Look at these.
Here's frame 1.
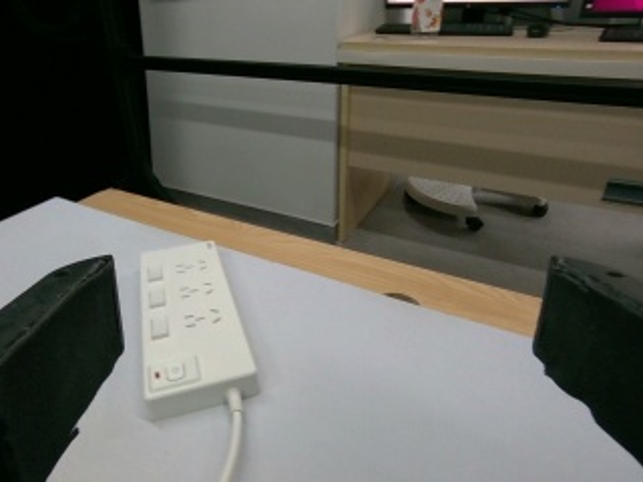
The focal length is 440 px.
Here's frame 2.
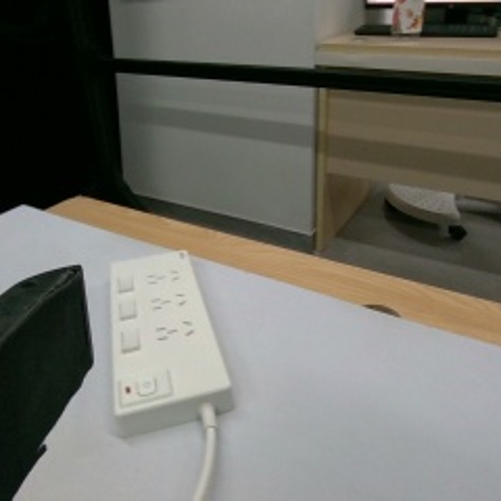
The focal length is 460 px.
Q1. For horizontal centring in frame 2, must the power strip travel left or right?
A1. Right

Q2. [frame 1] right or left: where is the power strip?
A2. Left

